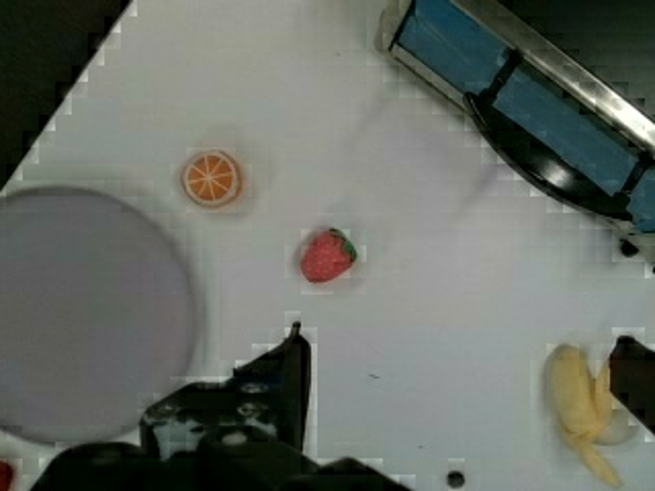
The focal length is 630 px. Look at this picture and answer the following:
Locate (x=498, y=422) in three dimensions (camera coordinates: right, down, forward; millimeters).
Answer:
(155, 160, 574)

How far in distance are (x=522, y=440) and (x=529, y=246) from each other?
17.6cm

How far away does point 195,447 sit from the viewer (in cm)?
10.5

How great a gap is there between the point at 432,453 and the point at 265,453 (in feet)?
1.67

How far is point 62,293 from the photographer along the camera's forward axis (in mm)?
549

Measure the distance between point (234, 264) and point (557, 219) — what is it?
29.7 cm

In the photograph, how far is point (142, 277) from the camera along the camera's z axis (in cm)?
55.3

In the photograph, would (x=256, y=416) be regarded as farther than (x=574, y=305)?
No

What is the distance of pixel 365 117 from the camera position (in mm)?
583

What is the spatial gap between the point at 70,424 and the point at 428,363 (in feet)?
1.04

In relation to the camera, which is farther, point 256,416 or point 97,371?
point 97,371

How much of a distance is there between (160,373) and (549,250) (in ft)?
1.20

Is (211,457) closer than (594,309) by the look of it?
Yes

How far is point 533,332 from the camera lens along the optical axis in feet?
1.88

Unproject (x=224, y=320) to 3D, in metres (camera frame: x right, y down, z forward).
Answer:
(-0.093, 0.067, 0.571)

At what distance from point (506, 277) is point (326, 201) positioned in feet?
0.58

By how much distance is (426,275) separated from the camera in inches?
22.67

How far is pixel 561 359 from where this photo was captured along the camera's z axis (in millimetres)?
571

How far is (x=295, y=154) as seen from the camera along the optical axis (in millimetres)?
581

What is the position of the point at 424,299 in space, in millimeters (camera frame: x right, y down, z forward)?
(89, 49, 574)

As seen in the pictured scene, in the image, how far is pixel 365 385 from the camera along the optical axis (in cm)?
57.3
